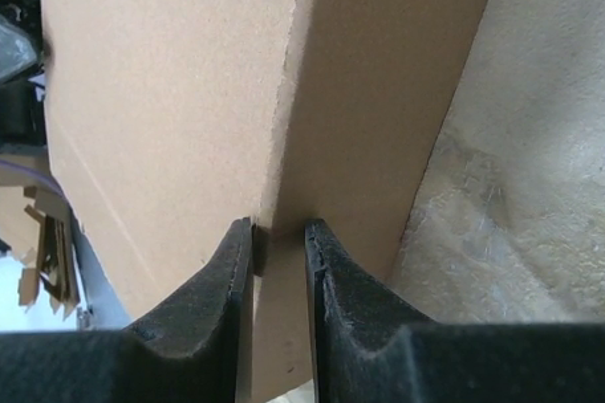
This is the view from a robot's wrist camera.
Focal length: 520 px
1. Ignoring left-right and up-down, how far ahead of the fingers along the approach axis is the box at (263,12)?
1.0 inches
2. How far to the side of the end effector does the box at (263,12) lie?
0.2 inches to the left
